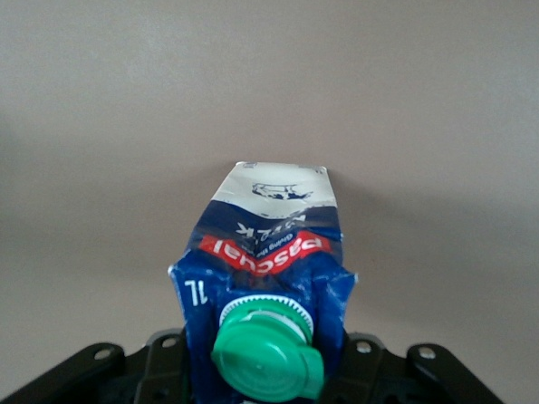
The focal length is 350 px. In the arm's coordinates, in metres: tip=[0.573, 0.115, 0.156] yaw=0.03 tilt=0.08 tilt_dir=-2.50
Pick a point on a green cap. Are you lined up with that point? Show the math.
Green cap: at (268, 356)
Going straight down, the gripper lands at: (289, 225)
Offset right in the image ~ 0.007 m (measured parallel to the ground, though from here the point appears left of the landing spot)
Offset up in the image ~ 0.020 m (measured parallel to the ground, though from here the point appears below the landing spot)
Image right, in the arm's axes = (cos(yaw), sin(yaw)) = (cos(0.03), sin(0.03)) = (1.000, 0.030)
Image up, in the arm's axes = (-sin(yaw), cos(yaw)) = (-0.030, 1.000)
Move = offset right * image right + offset up * image up = 0.007 * (1.000, 0.030) + 0.020 * (-0.030, 1.000) = (0.006, 0.020) m
New position = tip + move = (0.573, 0.115) + (0.006, 0.020) = (0.579, 0.135) m
Distance to move = sqrt(0.006**2 + 0.020**2) = 0.021 m
Lined up (within 0.02 m)? 0.021 >= 0.02, so no
